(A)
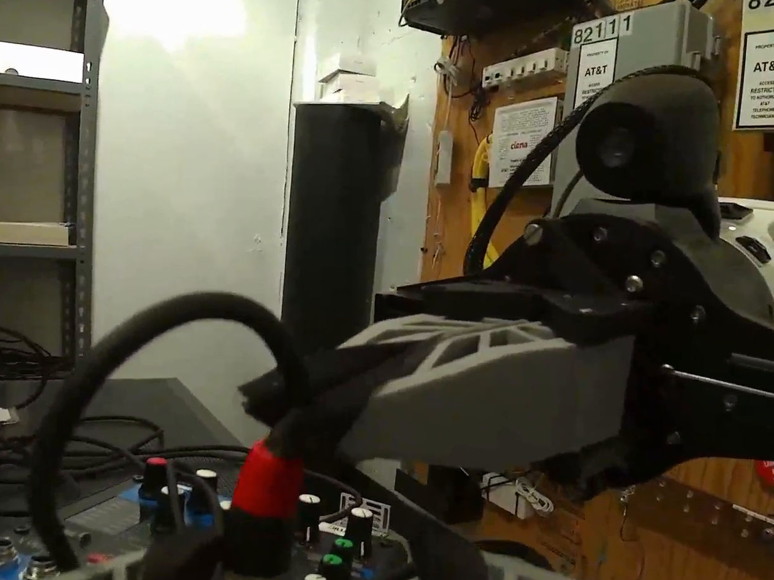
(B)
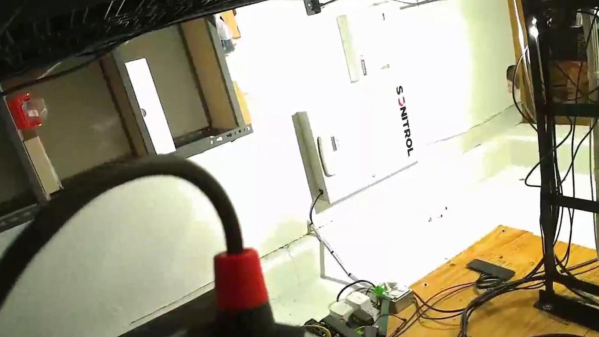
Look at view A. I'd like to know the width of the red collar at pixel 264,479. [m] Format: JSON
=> {"answer_m": 0.012}
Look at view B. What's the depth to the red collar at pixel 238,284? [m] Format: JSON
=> {"answer_m": 0.112}
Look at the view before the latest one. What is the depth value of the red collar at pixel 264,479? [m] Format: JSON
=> {"answer_m": 0.119}
